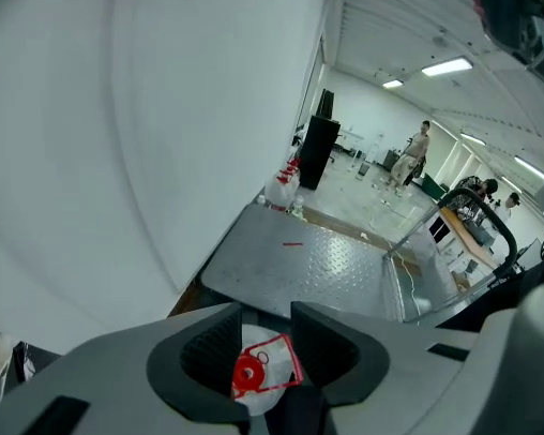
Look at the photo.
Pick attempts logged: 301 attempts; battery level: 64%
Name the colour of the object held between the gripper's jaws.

Red and white

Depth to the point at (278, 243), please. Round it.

87 centimeters

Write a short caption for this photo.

Gripper's view of a bright workspace with people in the background

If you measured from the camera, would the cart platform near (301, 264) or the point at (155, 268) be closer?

The point at (155, 268)

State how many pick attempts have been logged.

301 pick attempts have been logged.

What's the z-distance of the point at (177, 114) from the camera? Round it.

31 centimeters

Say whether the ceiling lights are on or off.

The ceiling lights are on.

